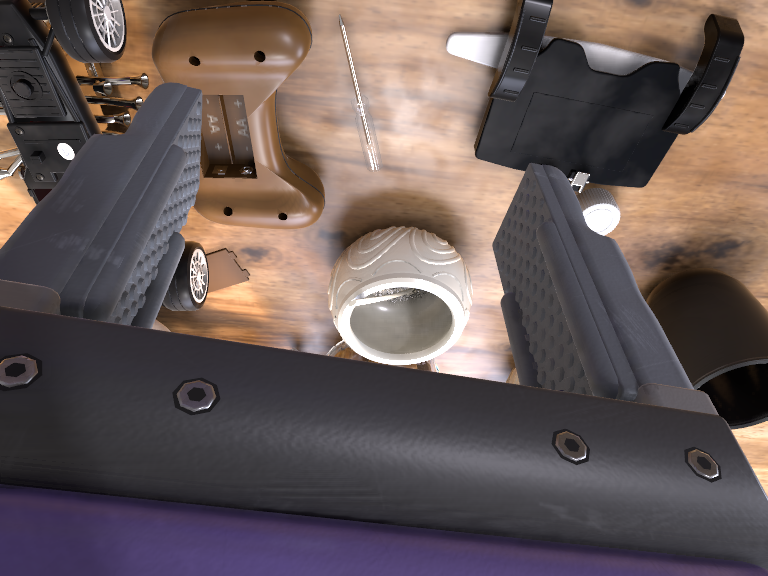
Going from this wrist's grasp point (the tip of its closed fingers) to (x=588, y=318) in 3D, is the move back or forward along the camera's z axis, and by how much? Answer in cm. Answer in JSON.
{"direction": "back", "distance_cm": 4.6}

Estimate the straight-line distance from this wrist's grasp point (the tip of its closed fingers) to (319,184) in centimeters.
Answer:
23.1

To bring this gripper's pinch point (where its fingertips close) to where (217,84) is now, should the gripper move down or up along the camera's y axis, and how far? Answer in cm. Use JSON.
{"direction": "up", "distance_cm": 8.0}

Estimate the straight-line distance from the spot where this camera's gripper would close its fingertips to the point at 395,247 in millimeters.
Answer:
230

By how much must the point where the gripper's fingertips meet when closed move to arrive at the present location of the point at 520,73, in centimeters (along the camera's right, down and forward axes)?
(8.1, -8.8, 16.3)

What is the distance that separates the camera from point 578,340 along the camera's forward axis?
103mm

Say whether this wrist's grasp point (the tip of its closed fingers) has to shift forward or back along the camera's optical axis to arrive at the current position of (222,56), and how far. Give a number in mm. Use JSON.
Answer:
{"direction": "forward", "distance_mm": 140}

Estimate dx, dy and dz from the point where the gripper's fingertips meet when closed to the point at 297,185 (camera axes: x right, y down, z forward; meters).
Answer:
(-0.048, -0.034, 0.206)

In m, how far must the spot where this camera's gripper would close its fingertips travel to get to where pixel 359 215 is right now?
0.263

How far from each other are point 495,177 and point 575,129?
62 mm

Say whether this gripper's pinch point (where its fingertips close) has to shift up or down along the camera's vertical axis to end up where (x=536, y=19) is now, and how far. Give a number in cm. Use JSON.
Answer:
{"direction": "up", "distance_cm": 10.9}

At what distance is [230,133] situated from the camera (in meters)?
0.345

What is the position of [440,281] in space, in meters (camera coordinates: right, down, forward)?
(0.037, -0.004, 0.377)

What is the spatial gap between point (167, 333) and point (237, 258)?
38.4 centimetres

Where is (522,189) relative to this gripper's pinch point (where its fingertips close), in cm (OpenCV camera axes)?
(4.2, 0.4, -0.1)

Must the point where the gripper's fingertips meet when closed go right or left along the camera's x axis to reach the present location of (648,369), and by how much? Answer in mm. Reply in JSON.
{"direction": "right", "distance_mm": 50}

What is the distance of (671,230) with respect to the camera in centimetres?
42.2

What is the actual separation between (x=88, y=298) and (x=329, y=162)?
31.3 cm

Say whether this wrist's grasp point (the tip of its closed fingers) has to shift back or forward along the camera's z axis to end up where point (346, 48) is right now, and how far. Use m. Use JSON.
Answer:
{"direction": "forward", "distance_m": 0.174}

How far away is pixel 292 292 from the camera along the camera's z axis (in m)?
0.464
